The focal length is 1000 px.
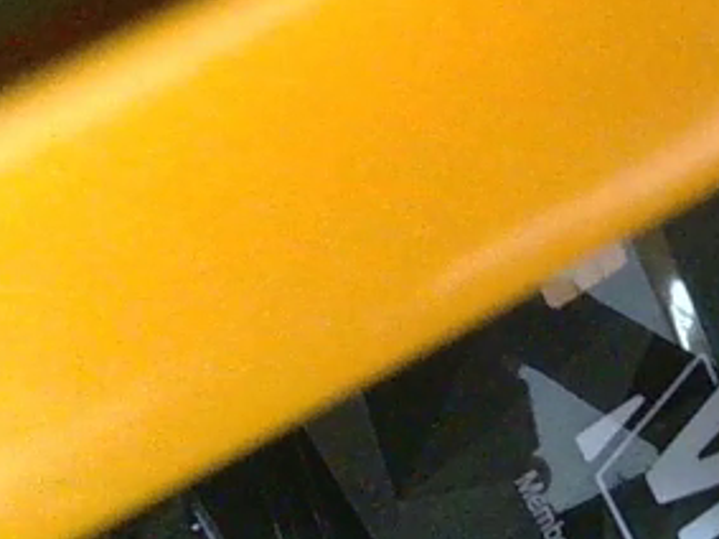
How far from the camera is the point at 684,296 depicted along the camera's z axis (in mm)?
109

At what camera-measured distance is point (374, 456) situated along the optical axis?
11.1 centimetres

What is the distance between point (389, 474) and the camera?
11.1cm

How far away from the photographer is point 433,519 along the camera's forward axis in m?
0.113
